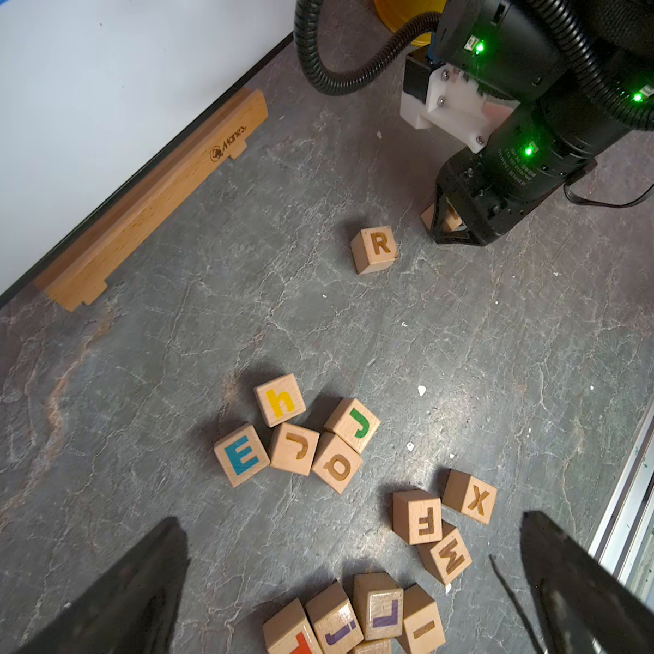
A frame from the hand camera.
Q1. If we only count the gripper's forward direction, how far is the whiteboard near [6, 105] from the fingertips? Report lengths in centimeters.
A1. Roughly 13.1 centimeters ahead of the tips.

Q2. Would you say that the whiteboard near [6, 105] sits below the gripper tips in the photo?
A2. No.

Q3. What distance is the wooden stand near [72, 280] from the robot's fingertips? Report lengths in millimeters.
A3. Around 214 millimeters, I'd say.

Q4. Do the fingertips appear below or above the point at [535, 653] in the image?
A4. In the image, the fingertips are above the point at [535, 653].

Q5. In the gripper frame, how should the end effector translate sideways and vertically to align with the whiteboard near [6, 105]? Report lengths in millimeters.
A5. Move the gripper 159 millimeters left and 96 millimeters up.

